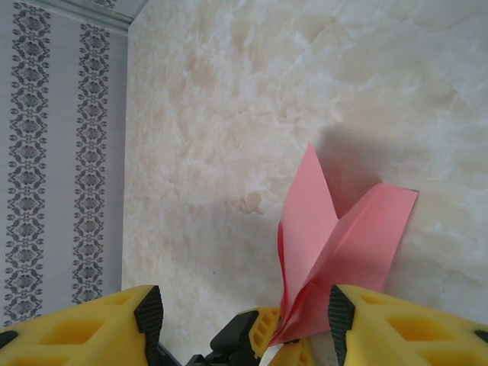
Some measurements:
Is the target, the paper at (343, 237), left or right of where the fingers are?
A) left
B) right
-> B
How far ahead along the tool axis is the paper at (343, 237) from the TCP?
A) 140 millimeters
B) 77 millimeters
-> A
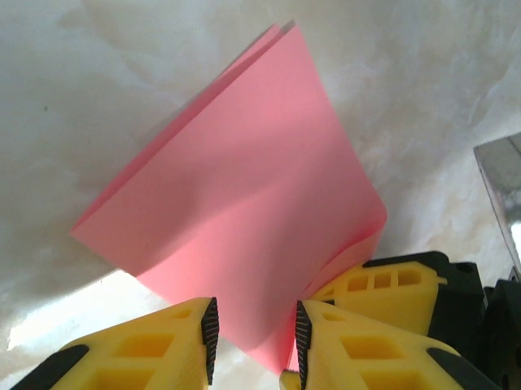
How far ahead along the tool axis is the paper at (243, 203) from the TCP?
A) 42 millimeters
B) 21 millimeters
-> A
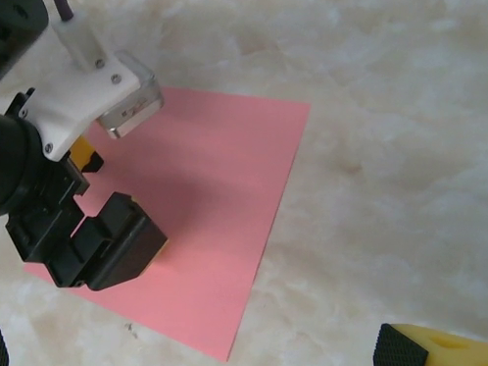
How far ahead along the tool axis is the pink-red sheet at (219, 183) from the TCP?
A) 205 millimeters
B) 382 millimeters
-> A
